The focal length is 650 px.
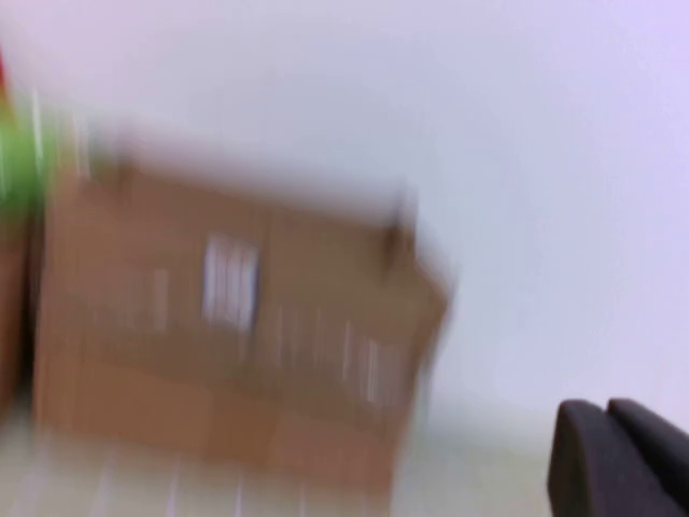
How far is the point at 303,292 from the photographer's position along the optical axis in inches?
17.98

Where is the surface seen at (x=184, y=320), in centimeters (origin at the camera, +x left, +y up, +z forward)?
(11.3, -3.3, 46.9)

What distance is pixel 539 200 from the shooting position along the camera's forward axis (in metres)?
0.67

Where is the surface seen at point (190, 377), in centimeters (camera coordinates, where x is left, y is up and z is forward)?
(11.3, -7.7, 48.8)

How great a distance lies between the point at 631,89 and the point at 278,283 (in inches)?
16.09

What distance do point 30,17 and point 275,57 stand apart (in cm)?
21.8

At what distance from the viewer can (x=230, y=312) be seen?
0.46 metres

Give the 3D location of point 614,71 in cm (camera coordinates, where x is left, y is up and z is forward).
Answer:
(-25.7, 19.1, 62.3)

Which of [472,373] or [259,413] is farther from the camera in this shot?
[472,373]

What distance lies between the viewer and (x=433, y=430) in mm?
616

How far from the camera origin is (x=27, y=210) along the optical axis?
0.46 m

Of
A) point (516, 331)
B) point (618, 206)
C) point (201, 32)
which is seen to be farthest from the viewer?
point (516, 331)

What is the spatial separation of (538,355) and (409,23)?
1.244ft

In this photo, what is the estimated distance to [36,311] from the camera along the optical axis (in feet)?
1.65

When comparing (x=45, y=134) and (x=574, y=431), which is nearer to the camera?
(x=574, y=431)

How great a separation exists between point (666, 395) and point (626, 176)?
0.27 meters

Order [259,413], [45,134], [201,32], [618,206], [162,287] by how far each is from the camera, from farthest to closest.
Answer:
[618,206], [201,32], [45,134], [259,413], [162,287]

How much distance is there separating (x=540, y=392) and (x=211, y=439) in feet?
1.32

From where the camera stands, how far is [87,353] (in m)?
0.48

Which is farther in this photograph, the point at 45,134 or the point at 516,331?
the point at 516,331

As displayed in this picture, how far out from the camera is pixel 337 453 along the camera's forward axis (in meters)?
0.51

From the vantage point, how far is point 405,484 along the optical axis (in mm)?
533

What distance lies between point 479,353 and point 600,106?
28.3 cm
